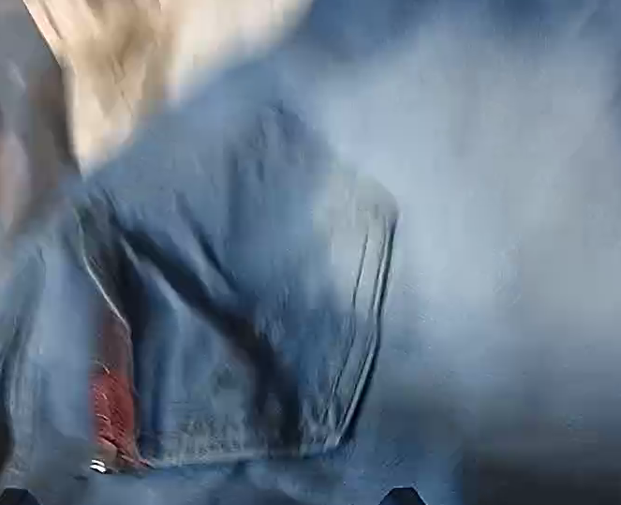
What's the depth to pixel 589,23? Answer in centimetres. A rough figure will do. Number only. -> 11
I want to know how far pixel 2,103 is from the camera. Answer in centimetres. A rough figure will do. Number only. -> 44
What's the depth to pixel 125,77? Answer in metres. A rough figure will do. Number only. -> 0.37
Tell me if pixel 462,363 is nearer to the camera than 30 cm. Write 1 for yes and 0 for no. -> 1
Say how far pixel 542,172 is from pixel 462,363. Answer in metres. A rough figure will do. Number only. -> 0.05
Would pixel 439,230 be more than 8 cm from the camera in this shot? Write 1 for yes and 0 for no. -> 1
